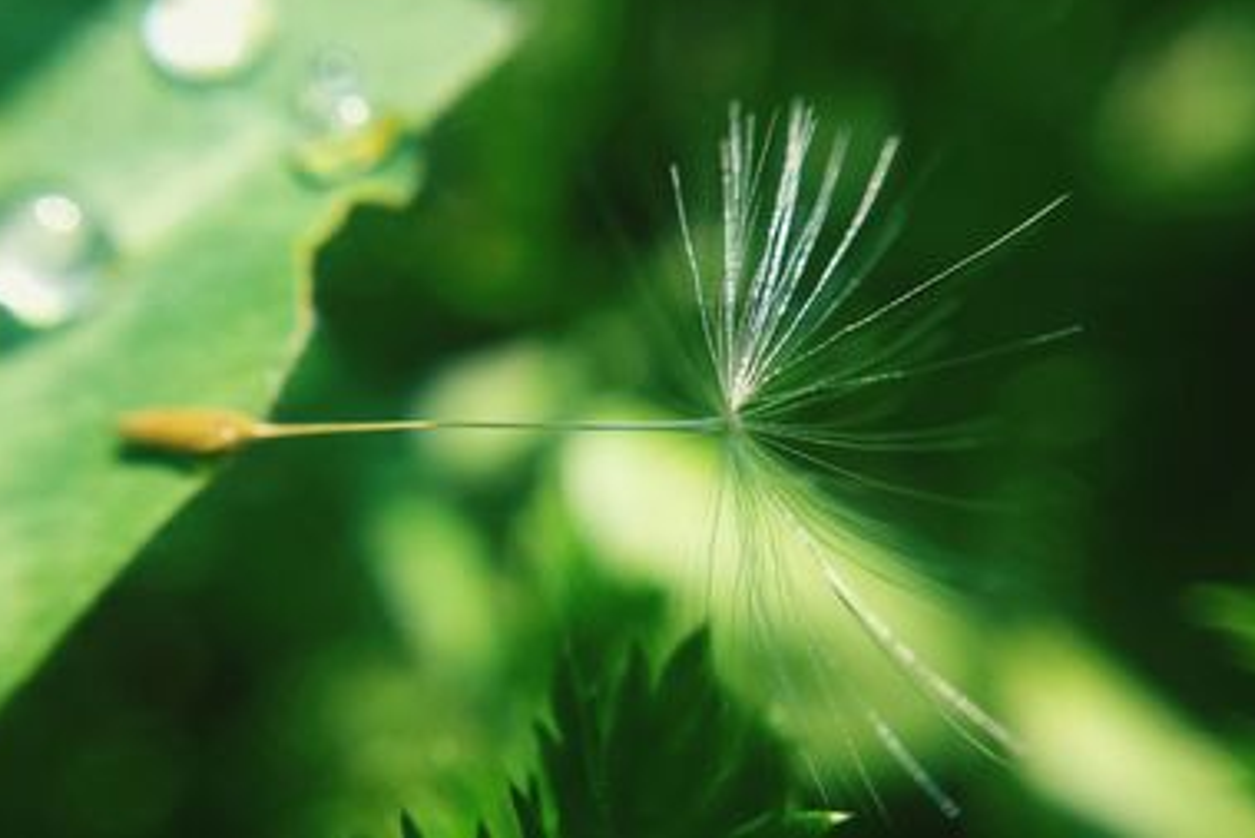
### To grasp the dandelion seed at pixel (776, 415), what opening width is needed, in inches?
0.6 inches.

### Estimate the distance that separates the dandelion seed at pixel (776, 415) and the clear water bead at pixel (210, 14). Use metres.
0.022 metres.

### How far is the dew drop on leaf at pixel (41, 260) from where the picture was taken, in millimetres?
57 millimetres.

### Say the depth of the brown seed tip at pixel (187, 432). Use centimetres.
5.1 centimetres.

